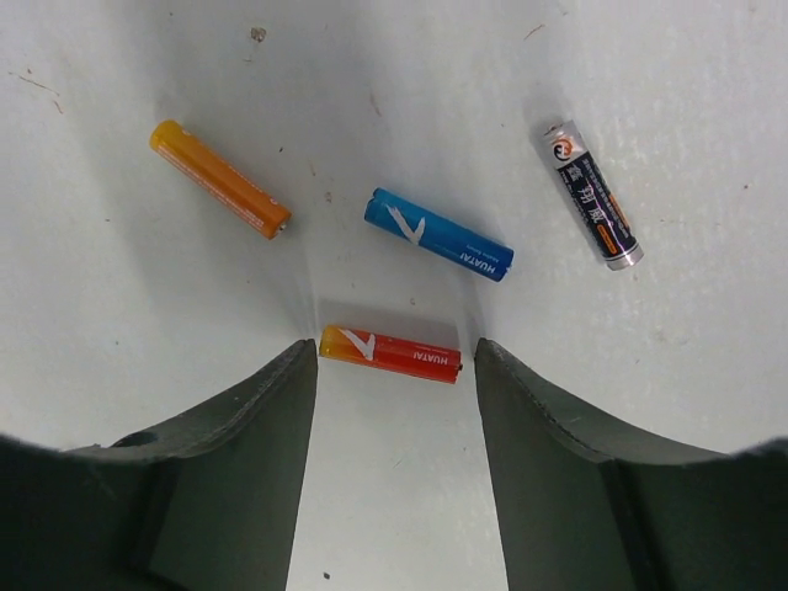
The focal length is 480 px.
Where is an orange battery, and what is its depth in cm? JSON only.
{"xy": [174, 142], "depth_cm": 13.3}
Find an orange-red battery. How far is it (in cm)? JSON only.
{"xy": [382, 351], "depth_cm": 14.8}
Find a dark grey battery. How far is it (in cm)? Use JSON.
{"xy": [606, 222], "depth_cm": 12.7}
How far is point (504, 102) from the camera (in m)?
0.129
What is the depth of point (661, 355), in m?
0.146
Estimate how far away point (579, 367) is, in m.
0.150
